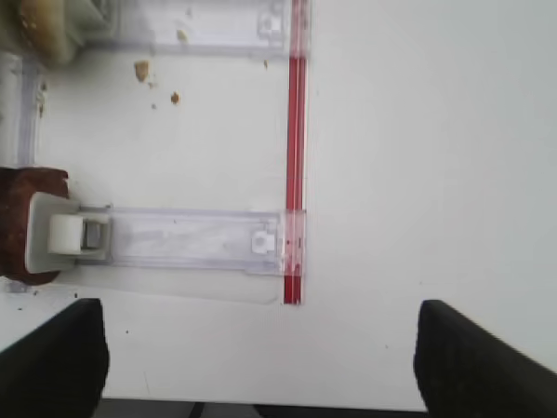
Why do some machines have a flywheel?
A flywheel stores spinning energy and helps keep the machine's speed steady.
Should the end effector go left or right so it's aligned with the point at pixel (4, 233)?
Left for the point at pixel (4, 233).
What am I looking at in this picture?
A pale work surface with clear plastic strips, a thin red line, brown items and crumbs at the left, and dark gripper fingertips at the bottom.
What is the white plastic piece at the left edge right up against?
A reddish-brown, rough-looking item
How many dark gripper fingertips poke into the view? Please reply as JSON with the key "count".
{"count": 2}
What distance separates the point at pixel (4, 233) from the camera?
Roughly 21.2 cm from the viewpoint.
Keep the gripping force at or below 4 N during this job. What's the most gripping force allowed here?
4 N
